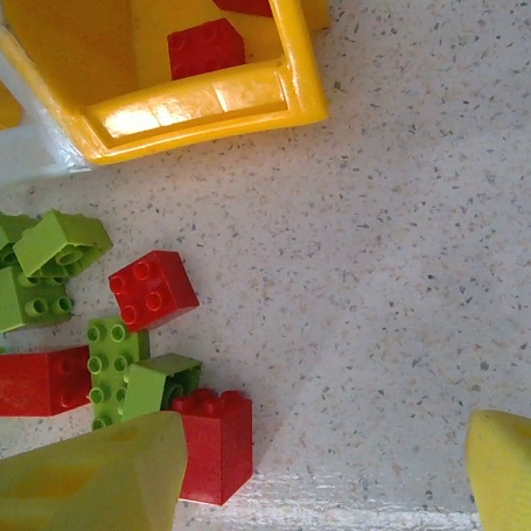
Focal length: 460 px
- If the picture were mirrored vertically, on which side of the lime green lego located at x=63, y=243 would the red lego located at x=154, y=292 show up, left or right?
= right
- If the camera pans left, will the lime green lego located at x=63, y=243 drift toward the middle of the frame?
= yes
